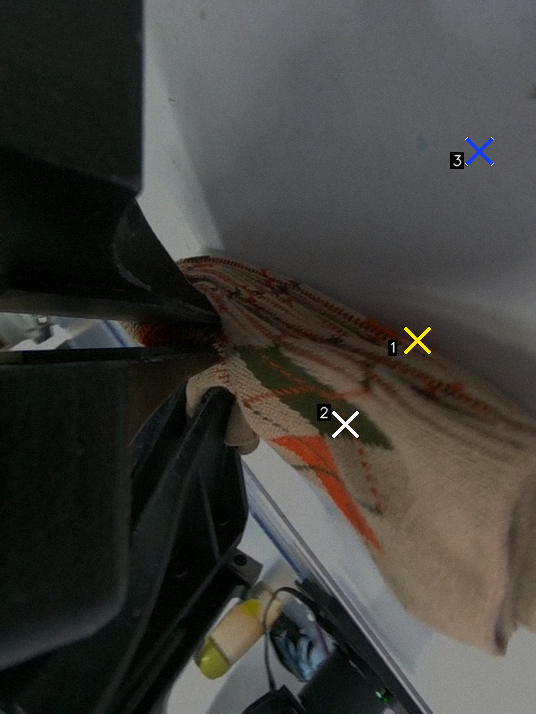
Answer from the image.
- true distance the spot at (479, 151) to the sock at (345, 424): 2.4 inches
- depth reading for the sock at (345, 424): 4.0 inches
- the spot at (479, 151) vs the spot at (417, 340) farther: The spot at (417, 340)
